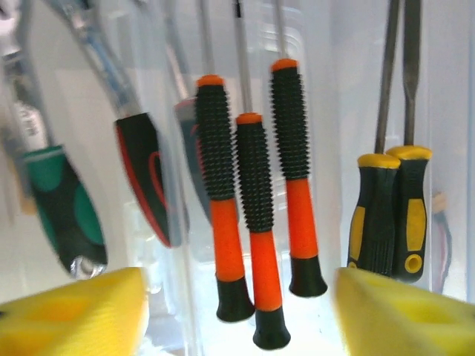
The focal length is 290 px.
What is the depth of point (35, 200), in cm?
12.9
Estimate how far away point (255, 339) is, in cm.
12.3
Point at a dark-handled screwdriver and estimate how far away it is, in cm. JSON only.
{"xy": [410, 214], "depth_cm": 12.5}
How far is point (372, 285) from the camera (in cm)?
7.7
